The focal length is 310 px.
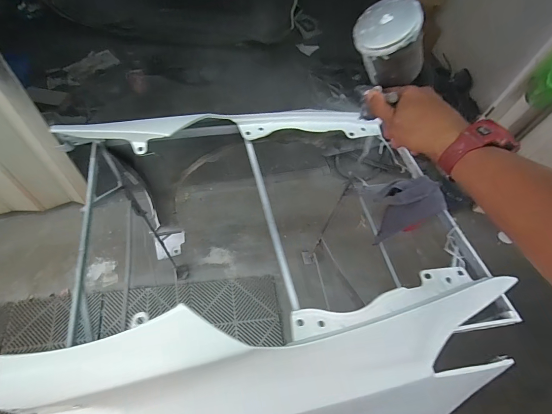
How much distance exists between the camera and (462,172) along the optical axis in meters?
0.378

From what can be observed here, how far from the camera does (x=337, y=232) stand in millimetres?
1737

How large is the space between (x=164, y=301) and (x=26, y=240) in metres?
0.775

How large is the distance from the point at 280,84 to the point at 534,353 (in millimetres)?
1871

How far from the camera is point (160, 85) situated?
82.47 inches

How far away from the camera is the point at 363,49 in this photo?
0.438m

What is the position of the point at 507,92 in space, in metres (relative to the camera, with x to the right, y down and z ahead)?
(1.049, -0.524, 1.552)

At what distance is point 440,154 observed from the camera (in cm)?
40.1

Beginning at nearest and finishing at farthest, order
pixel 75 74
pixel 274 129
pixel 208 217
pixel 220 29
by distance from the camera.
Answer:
pixel 274 129 < pixel 208 217 < pixel 75 74 < pixel 220 29

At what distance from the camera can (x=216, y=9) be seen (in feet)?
7.861

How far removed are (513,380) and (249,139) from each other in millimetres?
1590

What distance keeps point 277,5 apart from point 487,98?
5.087 ft

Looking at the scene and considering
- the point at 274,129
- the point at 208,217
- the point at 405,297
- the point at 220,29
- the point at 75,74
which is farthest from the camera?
the point at 220,29

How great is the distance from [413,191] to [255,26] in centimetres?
209.3

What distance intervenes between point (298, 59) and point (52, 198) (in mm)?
1799

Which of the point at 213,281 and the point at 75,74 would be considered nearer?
the point at 213,281

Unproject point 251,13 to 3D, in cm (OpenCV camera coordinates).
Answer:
(-19.5, -143.8, 230.5)

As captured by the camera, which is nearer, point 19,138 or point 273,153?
point 19,138

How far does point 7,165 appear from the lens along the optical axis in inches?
48.34

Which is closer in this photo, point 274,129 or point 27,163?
point 274,129

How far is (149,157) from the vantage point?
38.81 inches

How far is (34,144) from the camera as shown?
1169mm

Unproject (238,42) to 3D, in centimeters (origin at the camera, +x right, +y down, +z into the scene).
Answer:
(-29.6, -125.1, 234.2)
